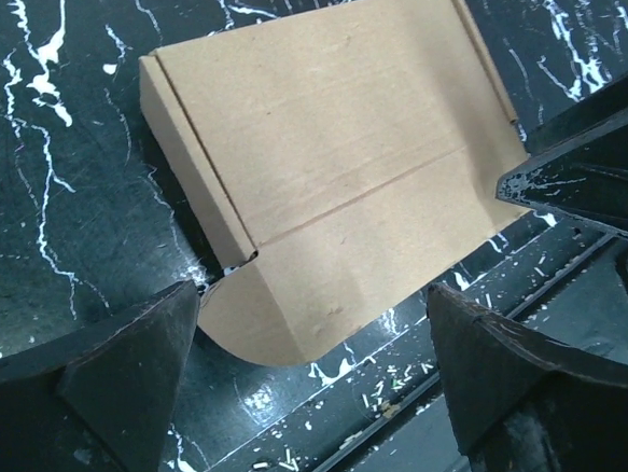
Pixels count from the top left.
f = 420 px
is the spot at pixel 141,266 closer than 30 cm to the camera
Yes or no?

yes

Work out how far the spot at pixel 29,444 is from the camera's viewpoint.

~6.4 cm

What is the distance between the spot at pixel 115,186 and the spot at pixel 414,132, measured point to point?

~14.8 cm

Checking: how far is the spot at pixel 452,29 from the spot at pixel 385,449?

~23.9 cm

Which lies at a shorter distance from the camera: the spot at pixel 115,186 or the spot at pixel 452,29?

the spot at pixel 115,186

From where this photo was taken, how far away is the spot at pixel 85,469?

~7.9 cm

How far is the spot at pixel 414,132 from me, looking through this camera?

~21.1 cm

